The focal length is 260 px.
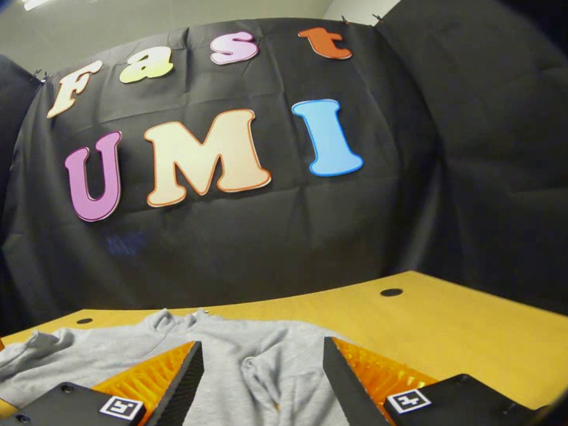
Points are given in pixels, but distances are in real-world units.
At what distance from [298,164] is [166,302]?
62.6cm

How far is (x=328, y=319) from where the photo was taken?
18.74 inches

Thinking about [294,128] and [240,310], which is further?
[294,128]

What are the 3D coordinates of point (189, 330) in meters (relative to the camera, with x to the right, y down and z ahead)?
(-0.193, 0.274, 0.441)

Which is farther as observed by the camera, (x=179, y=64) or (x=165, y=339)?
(x=179, y=64)

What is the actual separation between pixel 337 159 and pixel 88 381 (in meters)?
0.828

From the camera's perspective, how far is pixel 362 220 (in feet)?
2.315

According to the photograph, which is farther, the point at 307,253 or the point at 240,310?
the point at 307,253

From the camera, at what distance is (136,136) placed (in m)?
0.694

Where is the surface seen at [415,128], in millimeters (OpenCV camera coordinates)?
(464, -338, 748)

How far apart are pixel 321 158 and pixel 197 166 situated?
0.365 metres

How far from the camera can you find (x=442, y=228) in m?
0.734

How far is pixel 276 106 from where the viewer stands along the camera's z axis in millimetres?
731

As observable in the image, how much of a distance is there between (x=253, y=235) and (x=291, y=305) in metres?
0.240

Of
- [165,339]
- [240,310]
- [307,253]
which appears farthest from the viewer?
[307,253]

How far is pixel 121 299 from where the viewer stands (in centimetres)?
66.0

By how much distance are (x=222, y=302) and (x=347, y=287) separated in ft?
1.230

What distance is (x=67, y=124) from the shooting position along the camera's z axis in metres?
0.671

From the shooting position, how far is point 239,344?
358 mm

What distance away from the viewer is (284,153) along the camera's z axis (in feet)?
2.348

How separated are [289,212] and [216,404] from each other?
56.8 centimetres

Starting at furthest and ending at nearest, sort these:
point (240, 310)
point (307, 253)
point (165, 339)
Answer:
point (307, 253), point (240, 310), point (165, 339)

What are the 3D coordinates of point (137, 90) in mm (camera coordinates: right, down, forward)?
(-522, -533, 709)
